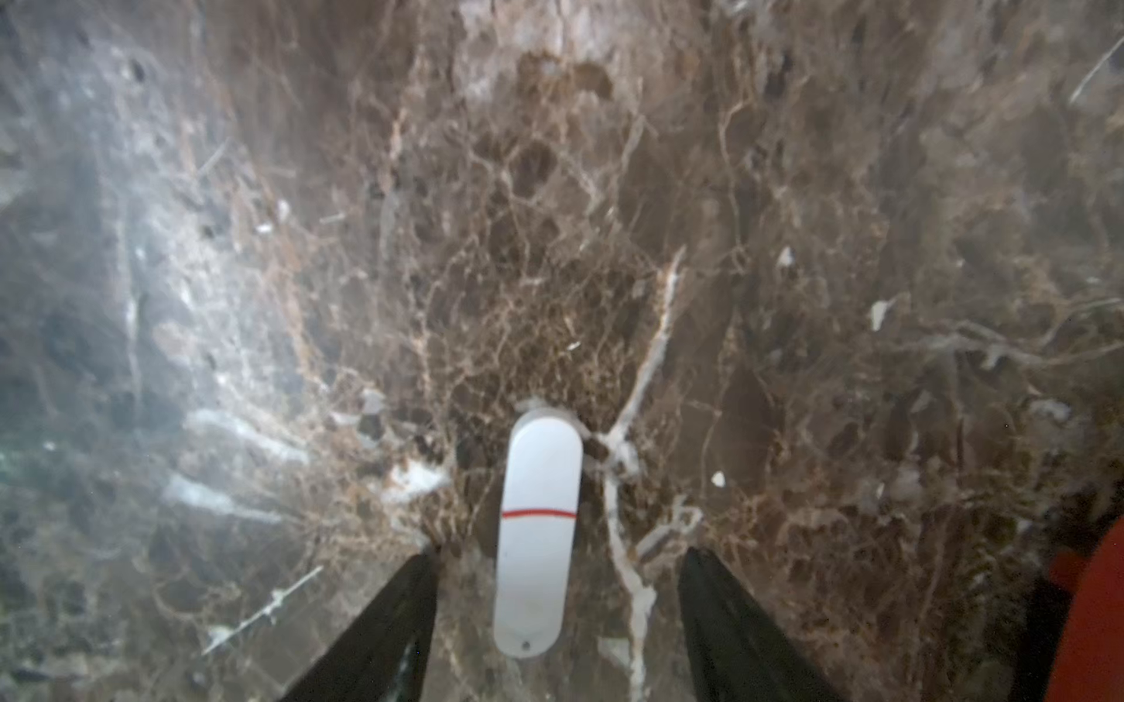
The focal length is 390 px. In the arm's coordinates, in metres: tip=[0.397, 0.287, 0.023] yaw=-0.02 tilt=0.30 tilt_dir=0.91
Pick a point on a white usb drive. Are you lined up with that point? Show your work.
White usb drive: at (534, 534)
Where the gripper would land: (563, 573)
Error right in the image ≈ -0.007 m
Error up in the image ≈ 0.012 m
Image right, in the arm's axes = (cos(yaw), sin(yaw)) = (cos(-0.02), sin(-0.02)) = (1.000, -0.020)
Image up, in the arm's axes = (-sin(yaw), cos(yaw)) = (0.020, 1.000)
Move = error right × image right + error up × image up = -0.007 × (1.000, -0.020) + 0.012 × (0.020, 1.000) = (-0.007, 0.012) m
New position = tip + move = (0.397, 0.287) + (-0.007, 0.012) = (0.390, 0.299) m
Length of the move = √((-0.007)² + 0.012²) = 0.014 m
Lined up (within 0.02 m)? 0.014 < 0.02, so yes
